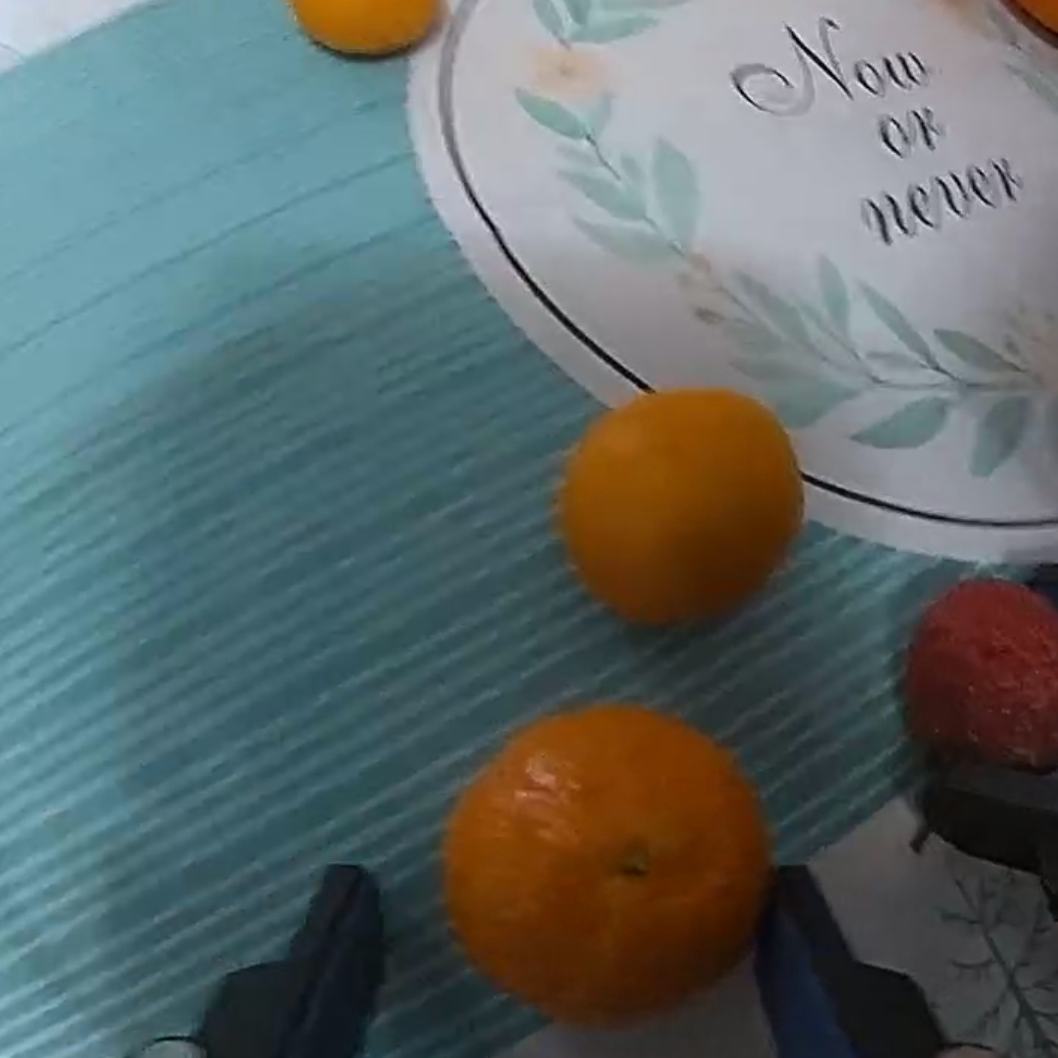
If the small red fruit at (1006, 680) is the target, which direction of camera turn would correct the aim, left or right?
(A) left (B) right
(B)
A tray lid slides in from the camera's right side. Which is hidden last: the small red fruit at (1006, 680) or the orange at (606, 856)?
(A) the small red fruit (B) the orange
(B)
